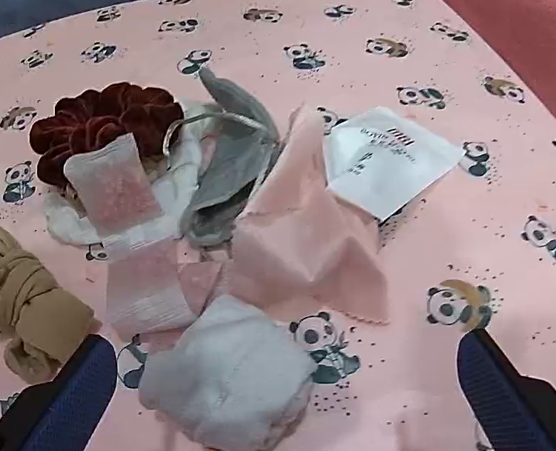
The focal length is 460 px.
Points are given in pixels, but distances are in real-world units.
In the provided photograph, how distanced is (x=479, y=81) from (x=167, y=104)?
23.4 centimetres

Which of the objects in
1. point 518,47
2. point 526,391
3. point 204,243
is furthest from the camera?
point 518,47

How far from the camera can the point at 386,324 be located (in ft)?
0.68

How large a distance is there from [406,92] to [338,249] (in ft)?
0.57

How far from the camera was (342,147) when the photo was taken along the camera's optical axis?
0.24 metres

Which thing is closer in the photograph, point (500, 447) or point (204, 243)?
point (500, 447)

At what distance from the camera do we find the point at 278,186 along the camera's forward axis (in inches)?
7.05

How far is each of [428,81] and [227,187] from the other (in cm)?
19.5

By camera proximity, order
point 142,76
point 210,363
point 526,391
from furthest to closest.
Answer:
point 142,76, point 210,363, point 526,391

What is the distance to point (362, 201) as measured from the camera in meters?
0.21

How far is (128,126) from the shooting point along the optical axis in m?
0.21

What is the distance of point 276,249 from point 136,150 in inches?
3.50

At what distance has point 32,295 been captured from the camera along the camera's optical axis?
0.19 m

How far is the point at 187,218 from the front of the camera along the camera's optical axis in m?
0.23

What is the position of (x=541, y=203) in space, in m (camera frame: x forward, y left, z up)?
(0.247, -0.162, 0.013)

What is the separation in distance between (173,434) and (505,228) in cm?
20.4

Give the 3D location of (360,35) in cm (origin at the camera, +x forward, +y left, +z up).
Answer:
(35.6, -6.9, 16.0)

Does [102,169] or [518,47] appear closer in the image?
[102,169]

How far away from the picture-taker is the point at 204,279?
0.21m

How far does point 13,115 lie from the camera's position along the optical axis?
0.31 metres

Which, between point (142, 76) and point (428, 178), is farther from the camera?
point (142, 76)

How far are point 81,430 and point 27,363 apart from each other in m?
0.12

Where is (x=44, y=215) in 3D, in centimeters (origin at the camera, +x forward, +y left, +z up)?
(24.5, 13.8, 0.5)
